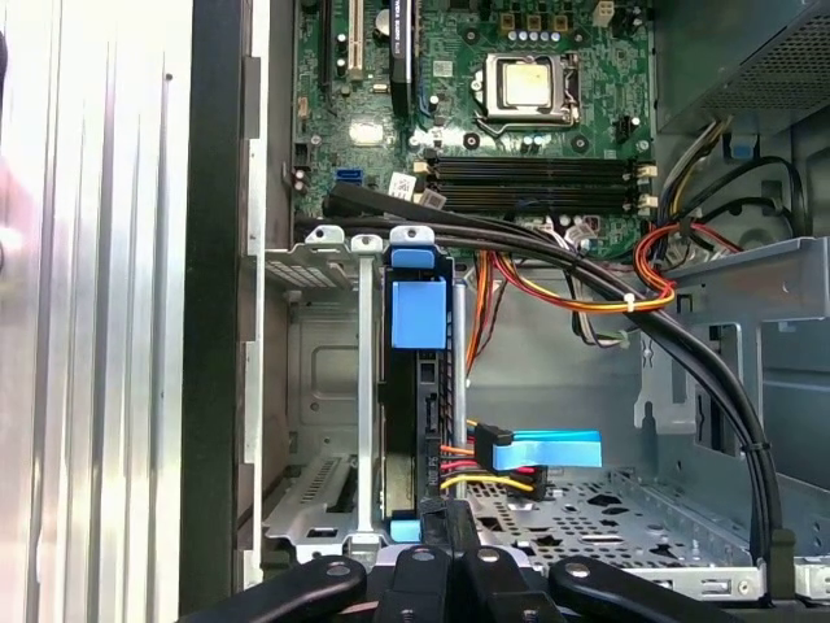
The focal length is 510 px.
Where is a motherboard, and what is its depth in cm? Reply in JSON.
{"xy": [474, 107], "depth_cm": 35.1}
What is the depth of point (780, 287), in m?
0.233
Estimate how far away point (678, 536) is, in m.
0.246
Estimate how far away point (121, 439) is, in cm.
34.8
